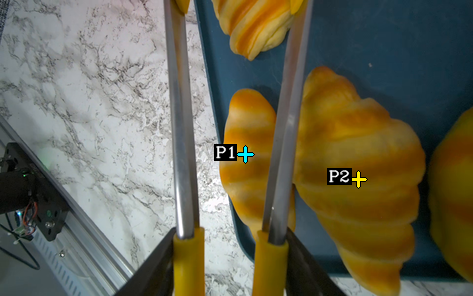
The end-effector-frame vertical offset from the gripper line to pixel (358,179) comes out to 30 millimeters up.
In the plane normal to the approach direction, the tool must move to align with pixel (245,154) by 11 millimeters to the right and 23 millimeters up.
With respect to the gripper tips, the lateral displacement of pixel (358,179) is 71 millimeters to the right.
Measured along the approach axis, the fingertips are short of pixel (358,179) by 12 millimeters.
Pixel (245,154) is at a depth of 131 millimeters.
